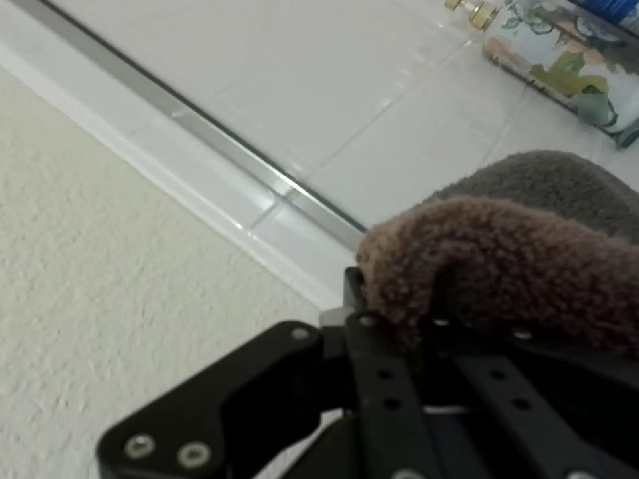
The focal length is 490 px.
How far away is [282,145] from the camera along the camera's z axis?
0.478m

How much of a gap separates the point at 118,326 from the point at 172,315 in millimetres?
32

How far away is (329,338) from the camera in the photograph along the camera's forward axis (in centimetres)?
12.8

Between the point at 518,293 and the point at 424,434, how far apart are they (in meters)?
0.062

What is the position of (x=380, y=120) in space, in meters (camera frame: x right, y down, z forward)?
(0.069, -0.137, 0.566)

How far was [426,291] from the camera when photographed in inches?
5.08

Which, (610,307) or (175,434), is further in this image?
(610,307)

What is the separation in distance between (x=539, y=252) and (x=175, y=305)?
229 mm

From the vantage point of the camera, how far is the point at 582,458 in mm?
75

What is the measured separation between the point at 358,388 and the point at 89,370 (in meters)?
0.216

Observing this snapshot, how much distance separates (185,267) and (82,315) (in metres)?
0.070

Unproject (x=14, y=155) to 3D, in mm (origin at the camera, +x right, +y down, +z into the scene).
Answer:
(-209, -58, 323)

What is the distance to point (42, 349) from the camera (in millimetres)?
256

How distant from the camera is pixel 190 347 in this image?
0.287 meters

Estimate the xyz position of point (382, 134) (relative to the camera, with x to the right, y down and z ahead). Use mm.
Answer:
(69, -118, 550)

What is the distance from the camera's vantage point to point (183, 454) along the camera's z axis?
0.084 meters

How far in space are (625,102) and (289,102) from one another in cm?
41.9

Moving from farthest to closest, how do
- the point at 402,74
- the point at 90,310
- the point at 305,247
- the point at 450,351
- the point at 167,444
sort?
1. the point at 402,74
2. the point at 305,247
3. the point at 90,310
4. the point at 450,351
5. the point at 167,444

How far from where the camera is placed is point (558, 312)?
126 mm

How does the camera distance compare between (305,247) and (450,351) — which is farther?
(305,247)

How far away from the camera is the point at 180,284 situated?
30.9 cm

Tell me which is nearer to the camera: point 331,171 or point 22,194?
point 22,194

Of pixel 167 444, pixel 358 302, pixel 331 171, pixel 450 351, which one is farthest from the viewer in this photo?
pixel 331 171
